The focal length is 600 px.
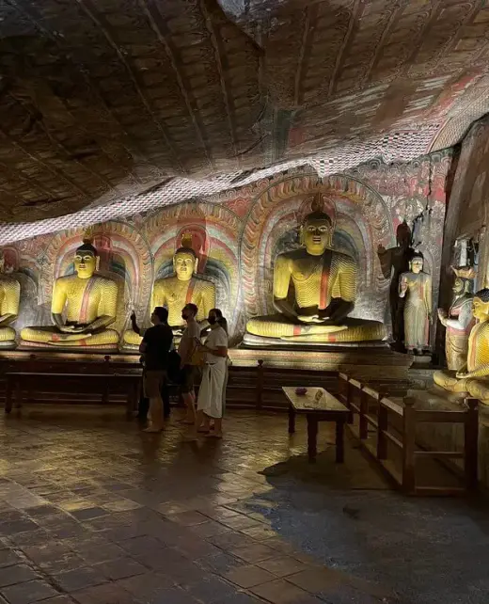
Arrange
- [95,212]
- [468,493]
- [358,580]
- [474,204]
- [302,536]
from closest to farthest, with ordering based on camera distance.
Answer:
1. [358,580]
2. [302,536]
3. [468,493]
4. [474,204]
5. [95,212]

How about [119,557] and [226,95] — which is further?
[226,95]

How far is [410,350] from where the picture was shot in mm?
9758

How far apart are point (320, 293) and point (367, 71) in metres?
5.34

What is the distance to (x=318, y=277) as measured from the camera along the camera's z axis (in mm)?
10461

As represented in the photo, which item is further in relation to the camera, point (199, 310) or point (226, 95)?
point (199, 310)

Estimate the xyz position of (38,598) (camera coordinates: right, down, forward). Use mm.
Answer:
(-828, 1190, 2422)

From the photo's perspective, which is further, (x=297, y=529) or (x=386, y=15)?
(x=386, y=15)

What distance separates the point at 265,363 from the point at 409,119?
13.2 feet

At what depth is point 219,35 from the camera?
4227 mm

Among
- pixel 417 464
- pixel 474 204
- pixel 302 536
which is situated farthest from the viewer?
pixel 474 204

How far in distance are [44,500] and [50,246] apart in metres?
8.45

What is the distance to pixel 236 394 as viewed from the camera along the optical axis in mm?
8477

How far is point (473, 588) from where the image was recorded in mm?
2648

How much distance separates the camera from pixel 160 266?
11.5 metres

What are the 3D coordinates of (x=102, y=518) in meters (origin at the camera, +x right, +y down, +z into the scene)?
(-0.82, 1.24, 3.46)

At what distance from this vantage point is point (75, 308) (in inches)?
431

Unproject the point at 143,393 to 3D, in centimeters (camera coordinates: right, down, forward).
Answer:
(-121, 109, 720)

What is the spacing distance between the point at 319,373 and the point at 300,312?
2.58m

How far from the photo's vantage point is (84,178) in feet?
23.6

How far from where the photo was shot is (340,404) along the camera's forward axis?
5297 mm

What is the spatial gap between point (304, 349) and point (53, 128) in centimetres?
512

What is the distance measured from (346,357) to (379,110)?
140 inches
